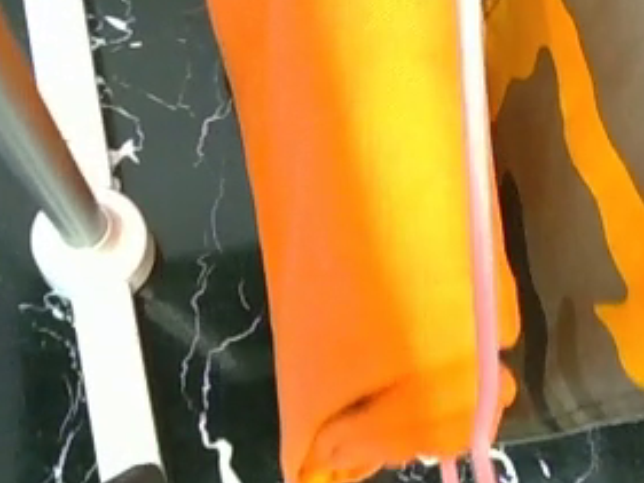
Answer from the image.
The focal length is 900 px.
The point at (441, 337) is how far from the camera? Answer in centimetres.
Approx. 22.6 cm
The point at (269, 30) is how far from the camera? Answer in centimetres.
Approx. 33.8 cm
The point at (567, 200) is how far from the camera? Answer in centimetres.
Approx. 31.8 cm
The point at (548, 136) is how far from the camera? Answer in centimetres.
Approx. 32.9 cm
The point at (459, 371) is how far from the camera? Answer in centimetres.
Approx. 22.5 cm
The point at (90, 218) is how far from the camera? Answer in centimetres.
Approx. 42.9 cm
